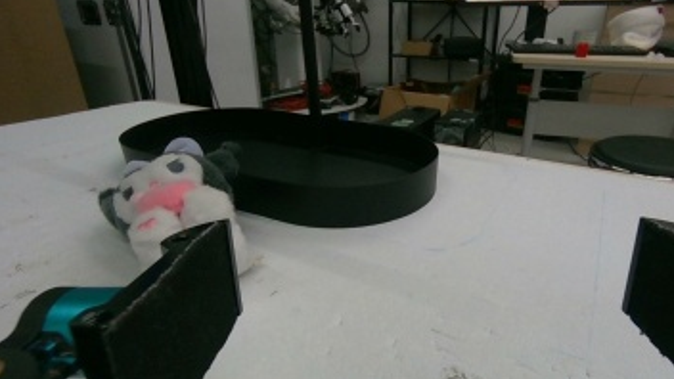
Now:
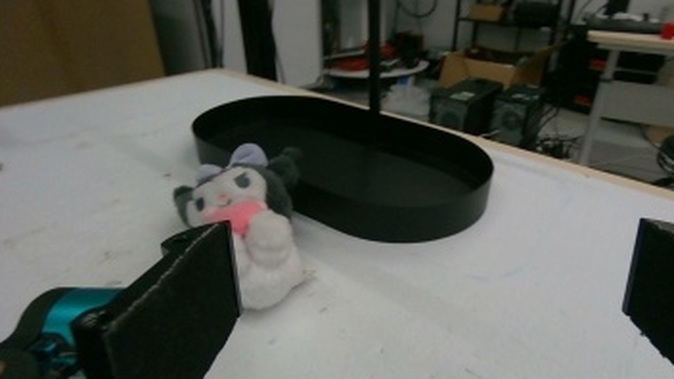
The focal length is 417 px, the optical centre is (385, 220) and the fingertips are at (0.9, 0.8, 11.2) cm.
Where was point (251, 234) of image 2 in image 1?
[187, 209]
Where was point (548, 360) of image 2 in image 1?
[514, 312]
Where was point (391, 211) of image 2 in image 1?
[339, 193]
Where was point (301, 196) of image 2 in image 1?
[244, 196]
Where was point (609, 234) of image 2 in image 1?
[557, 203]
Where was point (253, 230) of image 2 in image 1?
[188, 205]
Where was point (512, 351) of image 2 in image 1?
[477, 308]
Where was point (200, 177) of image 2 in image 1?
[127, 170]
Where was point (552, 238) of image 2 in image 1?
[502, 210]
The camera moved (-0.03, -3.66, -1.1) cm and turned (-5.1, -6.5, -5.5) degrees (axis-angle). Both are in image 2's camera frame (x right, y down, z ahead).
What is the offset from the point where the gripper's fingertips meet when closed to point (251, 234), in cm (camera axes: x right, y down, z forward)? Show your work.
Same point in image 1: (187, 209)
Lens distortion: small
With the camera's turn undone = (187, 209) rotated by (5.1, 6.5, 5.5) degrees = (244, 157)
Parallax in y = 157 − 234 = -77 px
Pixels from centre = 157 − 220 = -63 px
Depth = (focal length × move down − pixels from centre × move ahead) / parallax = (417 × (-3.66) − (-63) × (-1.1)) / (-77) = (-1526.22 − 69.3) / (-77) = -1595.52 / (-77) = 20.7 cm
Right of the camera = (x − centre x) × depth / focal length = (251 − 385) × 20.7 / 417 = -6.7 cm
Down from the camera = (y − centre y) × depth / focal length = (234 − 220) × 20.7 / 417 = 0.7 cm
Offset = (right, down, depth) − fingertips = (-6.7, 0.7, 20.7) − (0.9, 0.8, 11.2) = (-7.6, -0.1, 9.5) cm
Between the fingers? no
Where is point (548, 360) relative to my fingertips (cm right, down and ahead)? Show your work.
Same point in image 1: (514, 312)
Lens distortion: small
With the camera's turn undone = (514, 312) rotated by (5.1, 6.5, 5.5) degrees = (557, 291)
Parallax in y = 291 − 360 = -69 px
Pixels from centre = 291 − 220 = 71 px
Depth = (focal length × move down − pixels from centre × move ahead) / parallax = (417 × (-3.66) − 71 × (-1.1)) / (-69) = (-1526.22 − (-78.1)) / (-69) = -1448.12 / (-69) = 21.0 cm
Right of the camera = (x − centre x) × depth / focal length = (548 − 385) × 21.0 / 417 = 8.2 cm
Down from the camera = (y − centre y) × depth / focal length = (360 − 220) × 21.0 / 417 = 7.1 cm
Offset = (right, down, depth) − fingertips = (8.2, 7.1, 21.0) − (0.9, 0.8, 11.2) = (7.3, 6.3, 9.8) cm
Between the fingers? no
